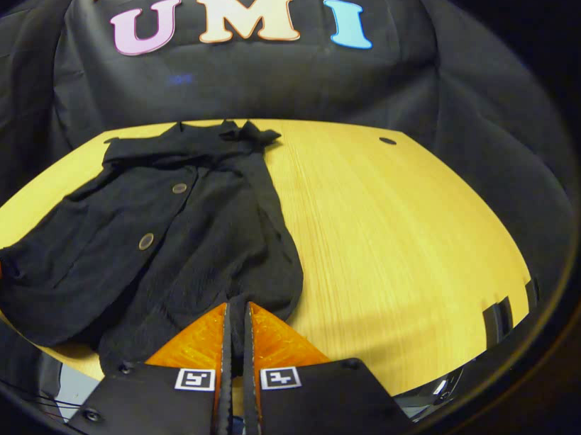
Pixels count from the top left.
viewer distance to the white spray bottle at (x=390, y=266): White spray bottle not found
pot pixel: No pot in this image
scale position in the image: Can't see any scale
camera-to-table at (x=394, y=234) distance: 28.3cm
the spot at (x=429, y=278) camera distance: 22.8cm
garment position in the image: (x=181, y=234)
